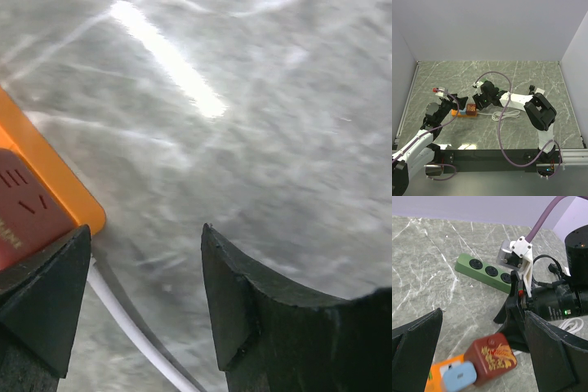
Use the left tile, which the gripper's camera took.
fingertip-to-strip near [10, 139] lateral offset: Left: 6.6 cm.
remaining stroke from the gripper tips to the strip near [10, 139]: 3.8 cm.
